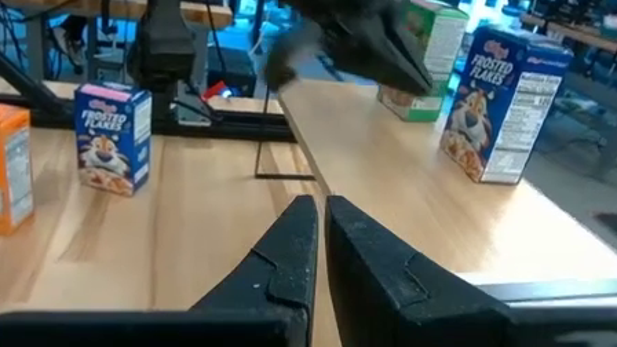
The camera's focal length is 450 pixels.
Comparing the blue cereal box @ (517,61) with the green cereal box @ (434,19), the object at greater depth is the green cereal box.
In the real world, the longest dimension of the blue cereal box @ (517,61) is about 12.6 centimetres.
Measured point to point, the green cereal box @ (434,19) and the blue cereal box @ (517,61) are 11.8 centimetres apart.
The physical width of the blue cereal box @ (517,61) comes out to 7.5 centimetres.
